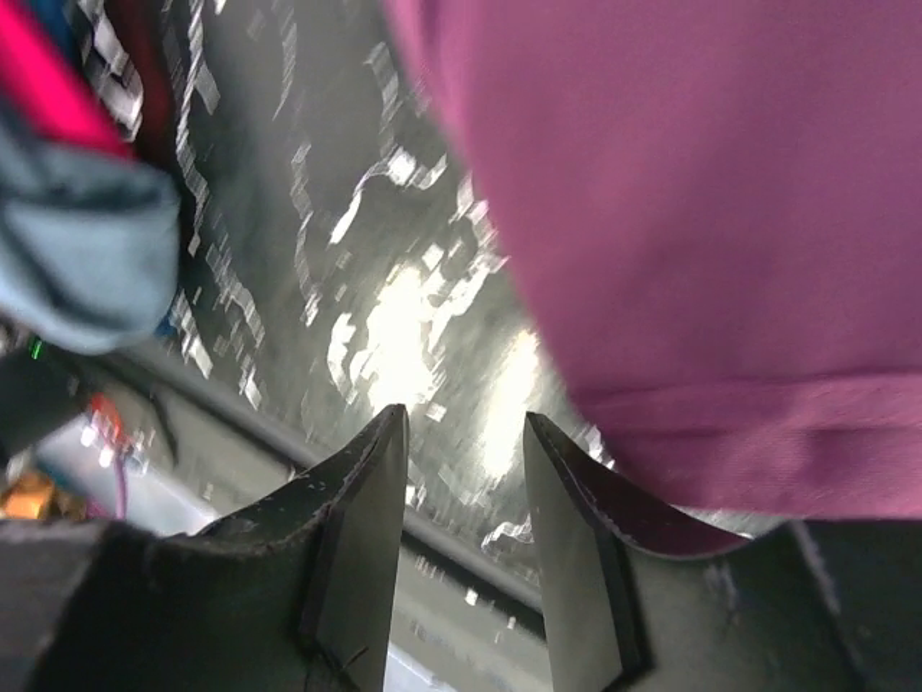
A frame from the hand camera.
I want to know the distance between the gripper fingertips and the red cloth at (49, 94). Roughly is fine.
Around 18 centimeters to the red cloth at (49, 94).

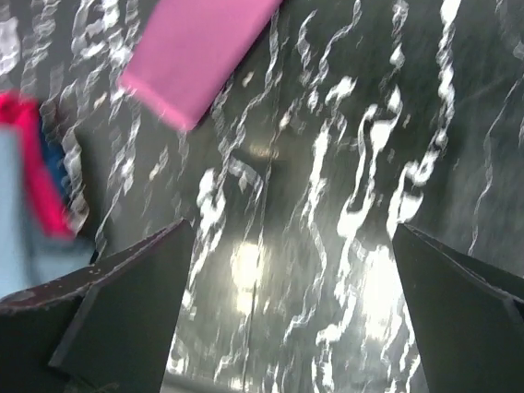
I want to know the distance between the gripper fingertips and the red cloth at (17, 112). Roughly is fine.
Around 35 centimeters to the red cloth at (17, 112).

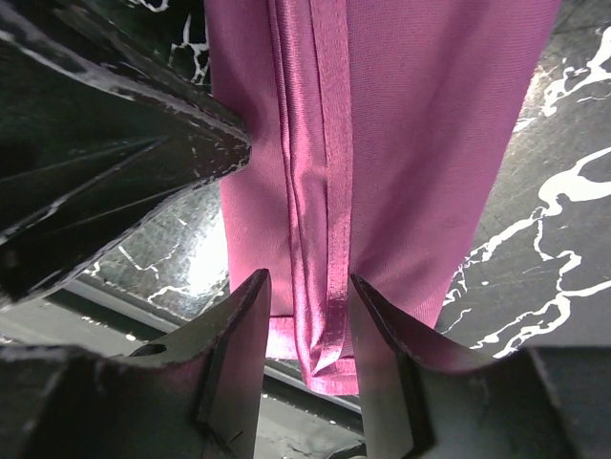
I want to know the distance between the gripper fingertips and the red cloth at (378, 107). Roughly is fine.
Around 7 centimeters to the red cloth at (378, 107).

